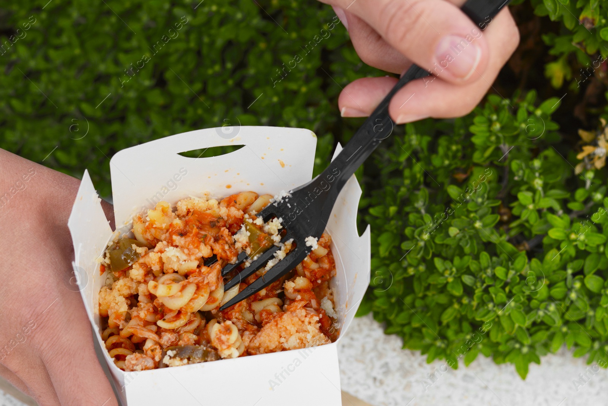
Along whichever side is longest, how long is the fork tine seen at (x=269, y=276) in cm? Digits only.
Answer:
3.9
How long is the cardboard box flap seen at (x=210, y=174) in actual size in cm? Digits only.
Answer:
8.0
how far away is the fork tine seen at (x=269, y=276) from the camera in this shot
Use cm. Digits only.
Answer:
24.9
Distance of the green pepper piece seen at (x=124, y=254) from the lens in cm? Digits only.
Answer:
24.6
